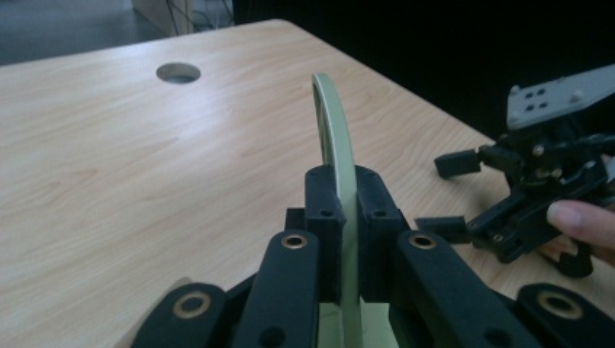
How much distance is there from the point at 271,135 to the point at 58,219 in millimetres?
189

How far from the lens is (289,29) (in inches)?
20.66

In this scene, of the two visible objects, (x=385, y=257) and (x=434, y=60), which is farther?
(x=434, y=60)

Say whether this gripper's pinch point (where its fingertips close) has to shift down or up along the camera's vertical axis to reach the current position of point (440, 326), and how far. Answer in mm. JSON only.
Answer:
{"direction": "down", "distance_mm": 18}

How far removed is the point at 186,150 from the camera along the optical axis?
0.289 metres

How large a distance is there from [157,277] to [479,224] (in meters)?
0.226

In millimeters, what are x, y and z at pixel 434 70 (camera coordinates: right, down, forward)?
(340, -279, 842)

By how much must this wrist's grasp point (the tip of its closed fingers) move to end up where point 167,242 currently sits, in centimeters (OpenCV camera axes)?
(-10.9, 4.1, 10.9)

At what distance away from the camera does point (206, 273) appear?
8.37 inches

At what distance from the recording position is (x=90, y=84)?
0.327 meters

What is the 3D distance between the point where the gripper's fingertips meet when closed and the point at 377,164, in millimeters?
221

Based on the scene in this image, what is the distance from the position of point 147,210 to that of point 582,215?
0.295 metres

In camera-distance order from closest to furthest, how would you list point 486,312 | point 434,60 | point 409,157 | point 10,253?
point 486,312
point 10,253
point 409,157
point 434,60

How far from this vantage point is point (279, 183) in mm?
282

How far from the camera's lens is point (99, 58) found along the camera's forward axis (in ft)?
1.188

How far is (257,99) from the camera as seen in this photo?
1.199 ft

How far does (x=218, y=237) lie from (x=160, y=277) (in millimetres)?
47

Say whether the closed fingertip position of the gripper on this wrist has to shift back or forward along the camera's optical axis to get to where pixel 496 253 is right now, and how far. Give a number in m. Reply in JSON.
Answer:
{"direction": "forward", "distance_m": 0.105}

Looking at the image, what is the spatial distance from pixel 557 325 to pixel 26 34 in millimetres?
1984

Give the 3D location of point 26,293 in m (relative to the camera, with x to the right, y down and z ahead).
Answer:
(-0.165, 0.070, 0.184)

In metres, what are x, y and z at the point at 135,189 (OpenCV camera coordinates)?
(-0.136, 0.012, 0.248)

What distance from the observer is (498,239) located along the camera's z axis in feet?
0.715

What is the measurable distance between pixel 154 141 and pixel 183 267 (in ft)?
0.435

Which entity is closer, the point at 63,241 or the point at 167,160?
the point at 63,241

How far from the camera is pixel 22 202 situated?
0.730 ft

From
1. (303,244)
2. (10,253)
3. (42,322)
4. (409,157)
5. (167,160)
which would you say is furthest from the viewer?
(409,157)

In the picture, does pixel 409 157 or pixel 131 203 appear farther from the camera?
pixel 409 157
